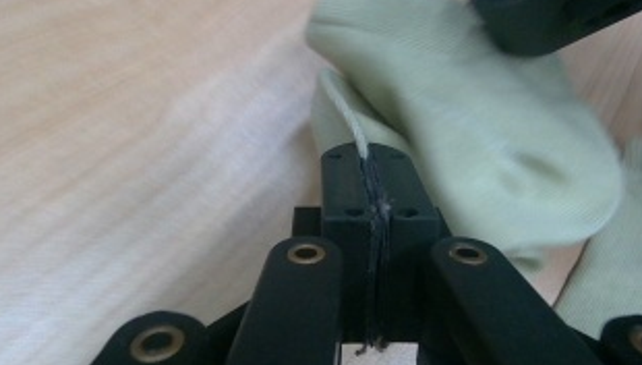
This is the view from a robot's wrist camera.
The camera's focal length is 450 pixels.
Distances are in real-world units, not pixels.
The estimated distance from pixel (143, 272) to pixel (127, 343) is 0.071 m.
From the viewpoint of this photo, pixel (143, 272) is 0.126 m away.
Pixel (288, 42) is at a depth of 0.172 m.
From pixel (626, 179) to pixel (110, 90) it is 0.188 m.
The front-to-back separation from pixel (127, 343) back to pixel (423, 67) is 0.043 m.
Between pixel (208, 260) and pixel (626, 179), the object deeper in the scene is pixel (626, 179).
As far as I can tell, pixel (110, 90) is 0.150 m from the camera.
